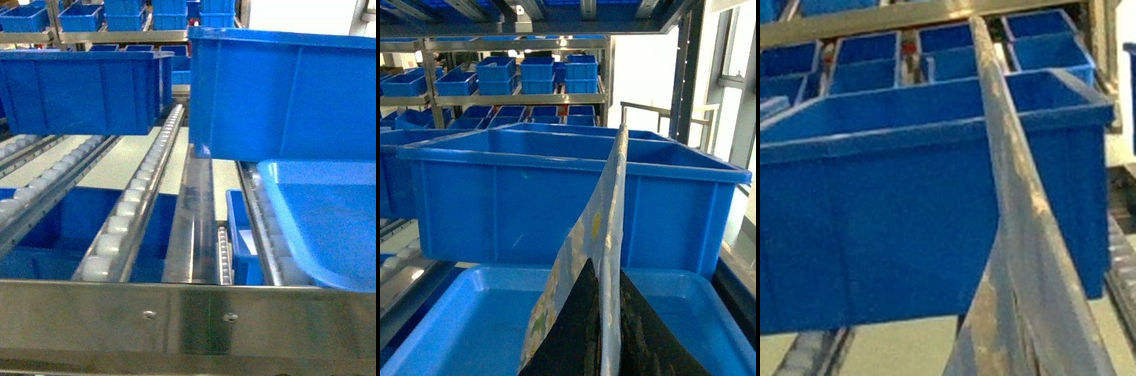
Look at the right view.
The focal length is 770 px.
1. Tell me which of the point at (823,225) and the point at (976,373) sits nearer to the lens.
The point at (976,373).
2. Please tell me the depth of the point at (936,303) as seen from the camera.
About 667 millimetres.
3. I'd like the distance from the camera to the point at (802,205).
About 642 millimetres.
4. Distance of the point at (797,195) from camera < 300 millimetres?
No.
5. distance from camera to the point at (819,350)?
About 691 millimetres.
